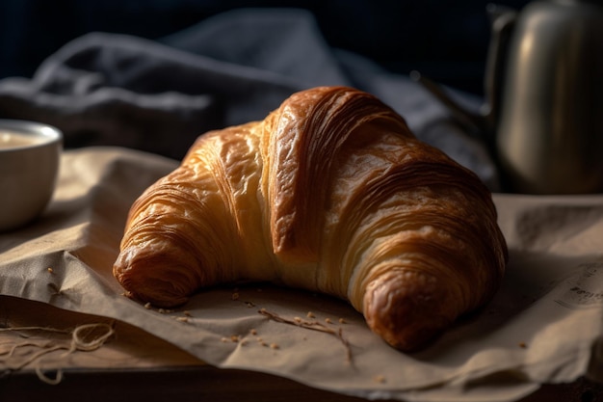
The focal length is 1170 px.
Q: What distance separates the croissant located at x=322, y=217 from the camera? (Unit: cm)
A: 43.6 centimeters.
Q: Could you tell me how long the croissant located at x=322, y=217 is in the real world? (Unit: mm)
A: 138 millimeters.
